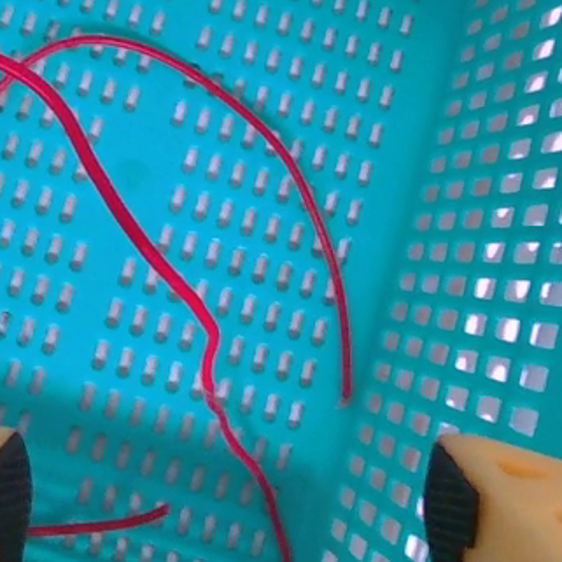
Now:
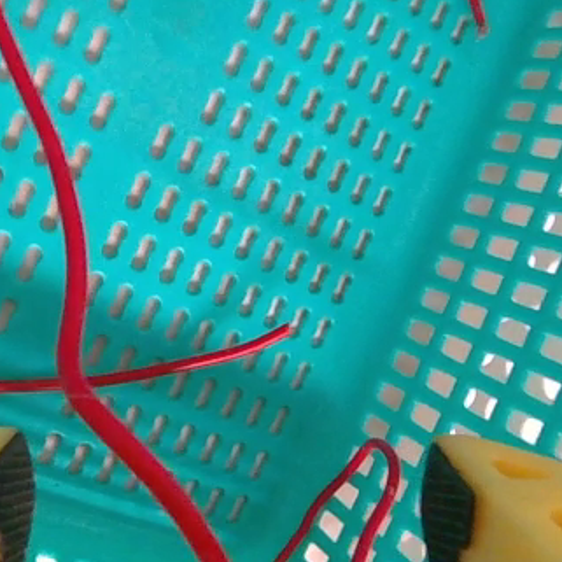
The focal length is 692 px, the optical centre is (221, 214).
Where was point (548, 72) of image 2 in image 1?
[447, 156]
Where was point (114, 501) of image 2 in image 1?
out of view
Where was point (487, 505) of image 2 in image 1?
on the gripper
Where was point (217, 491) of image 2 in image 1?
out of view
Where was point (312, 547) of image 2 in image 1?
out of view
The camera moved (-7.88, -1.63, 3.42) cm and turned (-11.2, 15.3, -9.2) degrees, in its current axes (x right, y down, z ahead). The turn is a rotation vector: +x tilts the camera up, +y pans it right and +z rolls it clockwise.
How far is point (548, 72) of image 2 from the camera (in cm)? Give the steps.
Same point in image 1: (447, 156)
Lens distortion: small
Without the rotation = (447, 156) rotated by (11.2, -15.3, 9.2) degrees = (276, 44)
Disparity in x = 276 - 548 = -272 px
Pixels from centre = 276 - 221 = 55 px
Depth = (focal length * move right - pixels from centre * move ahead) / disparity = (692 * (-7.88) - 55 * 3.42) / (-272) = (-5452.96 - 188.1) / (-272) = -5641.06 / (-272) = 20.7 cm
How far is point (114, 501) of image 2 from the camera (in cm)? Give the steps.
Same point in image 1: out of view, so can't triangulate
Depth: about 20.0 cm
